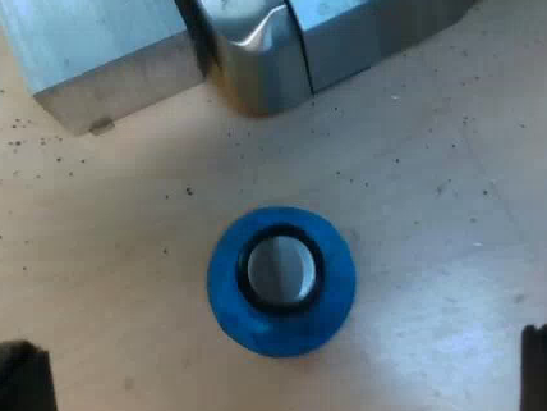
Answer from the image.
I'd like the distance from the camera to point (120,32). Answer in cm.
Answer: about 23.0 cm
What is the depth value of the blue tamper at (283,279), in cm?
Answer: about 24.8 cm
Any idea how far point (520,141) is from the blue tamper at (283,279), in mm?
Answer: about 101 mm
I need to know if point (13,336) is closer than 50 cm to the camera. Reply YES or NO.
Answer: YES
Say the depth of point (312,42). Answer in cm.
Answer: about 23.4 cm
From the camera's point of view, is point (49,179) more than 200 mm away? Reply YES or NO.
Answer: YES
